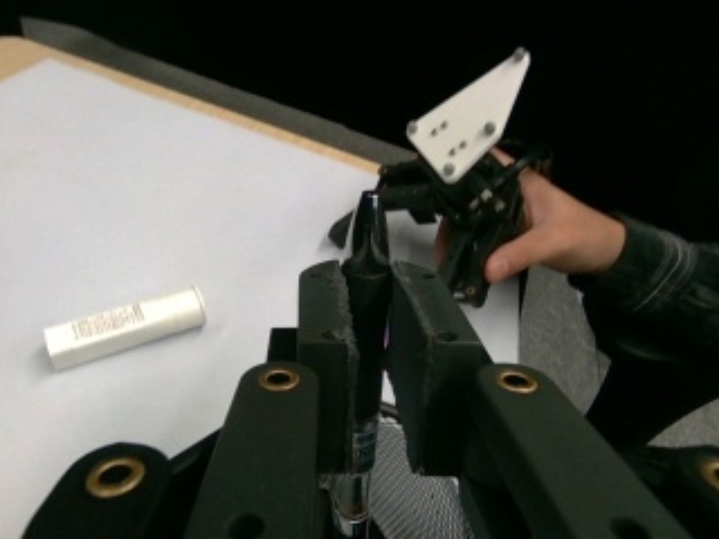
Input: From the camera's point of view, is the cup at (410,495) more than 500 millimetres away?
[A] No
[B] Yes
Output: [A] No
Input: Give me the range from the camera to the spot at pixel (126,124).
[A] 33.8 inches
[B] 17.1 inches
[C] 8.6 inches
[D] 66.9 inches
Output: [B] 17.1 inches
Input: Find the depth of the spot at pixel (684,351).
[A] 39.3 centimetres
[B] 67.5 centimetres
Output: [A] 39.3 centimetres
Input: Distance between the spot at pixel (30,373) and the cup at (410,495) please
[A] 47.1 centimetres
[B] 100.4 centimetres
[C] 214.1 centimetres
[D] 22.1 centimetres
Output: [D] 22.1 centimetres
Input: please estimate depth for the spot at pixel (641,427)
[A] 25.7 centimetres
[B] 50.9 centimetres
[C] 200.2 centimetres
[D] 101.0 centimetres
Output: [B] 50.9 centimetres
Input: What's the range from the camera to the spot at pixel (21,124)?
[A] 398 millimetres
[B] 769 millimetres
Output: [A] 398 millimetres
